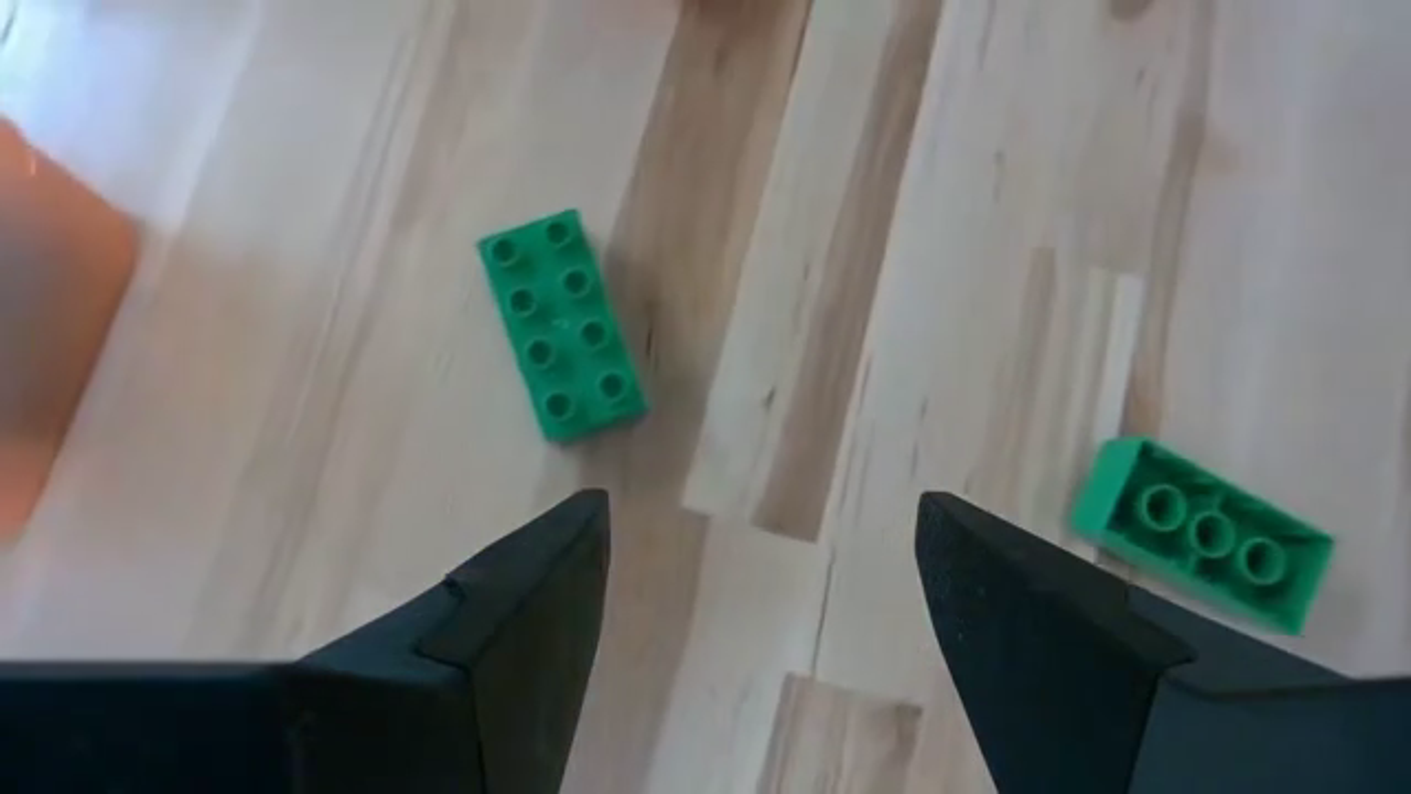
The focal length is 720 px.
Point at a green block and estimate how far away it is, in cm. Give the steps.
Location: (1162, 514)
Opposite edges: (1179, 583), (1227, 483)
Size in pixels = sqrt((1227 - 1179)**2 + (583 - 483)**2) = 111 px
Physical size ~ 3.3 cm
Distance from the camera = focal length * physical size / size in pixels = 720 * 3.3 / 111 = 21.4 cm
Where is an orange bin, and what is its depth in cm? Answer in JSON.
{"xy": [67, 232], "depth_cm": 19.6}
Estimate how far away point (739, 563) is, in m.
0.222
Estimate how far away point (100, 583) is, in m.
0.212
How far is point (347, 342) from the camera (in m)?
0.224
